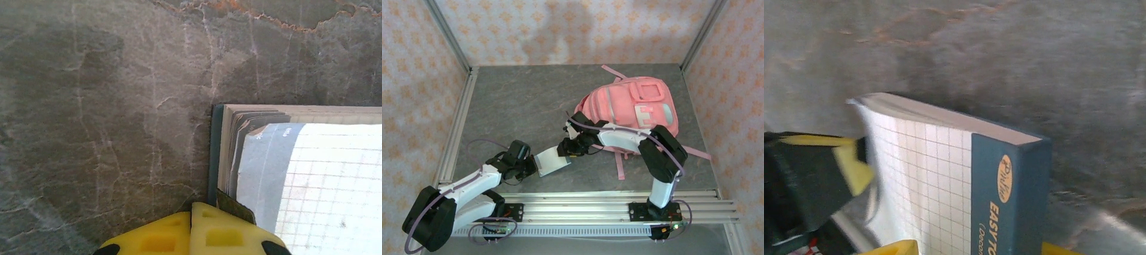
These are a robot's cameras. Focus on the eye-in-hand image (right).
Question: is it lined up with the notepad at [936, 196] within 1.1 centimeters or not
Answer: no

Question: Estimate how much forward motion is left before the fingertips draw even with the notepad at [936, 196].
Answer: 7 millimeters

